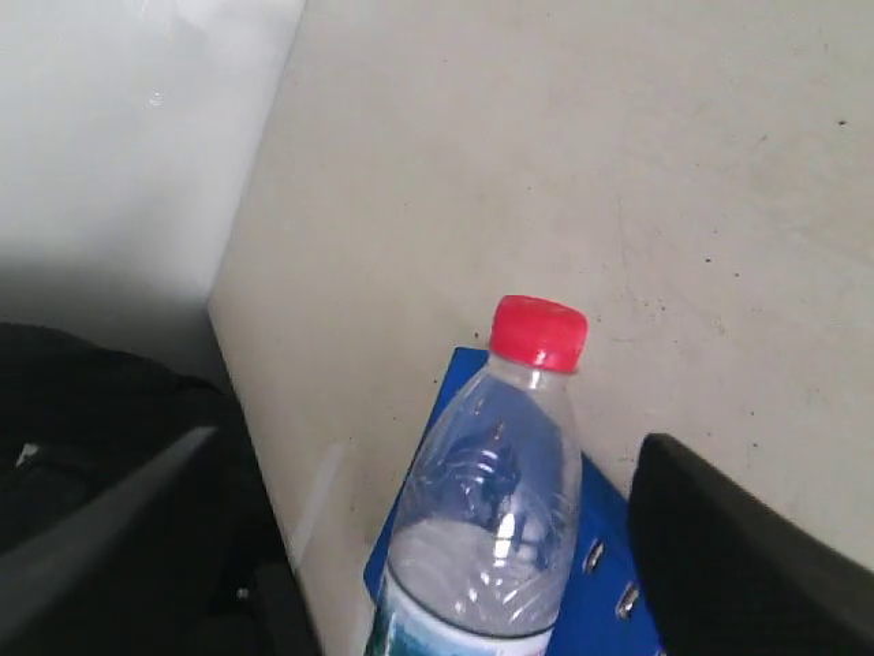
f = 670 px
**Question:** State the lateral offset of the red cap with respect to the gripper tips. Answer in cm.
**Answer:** right 3.6

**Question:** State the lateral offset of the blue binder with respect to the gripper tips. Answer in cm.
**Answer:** right 6.0

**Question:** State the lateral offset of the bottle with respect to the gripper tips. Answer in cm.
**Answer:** right 1.7

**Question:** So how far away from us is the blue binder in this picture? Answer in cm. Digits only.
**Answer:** 23.5

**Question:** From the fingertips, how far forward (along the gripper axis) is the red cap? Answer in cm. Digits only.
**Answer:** 10.2

